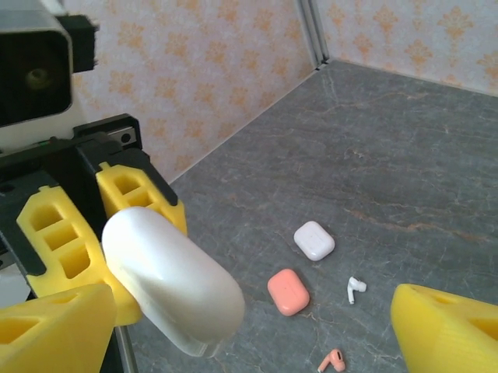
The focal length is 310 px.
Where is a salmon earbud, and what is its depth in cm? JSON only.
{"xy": [333, 360], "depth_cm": 33.4}
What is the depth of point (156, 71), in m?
0.662
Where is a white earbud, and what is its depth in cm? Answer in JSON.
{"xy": [352, 284], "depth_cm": 38.1}
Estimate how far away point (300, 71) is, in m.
0.849
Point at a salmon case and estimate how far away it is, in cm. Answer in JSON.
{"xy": [288, 291], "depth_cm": 40.2}
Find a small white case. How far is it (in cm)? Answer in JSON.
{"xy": [314, 240], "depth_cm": 43.5}
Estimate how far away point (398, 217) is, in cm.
42.7
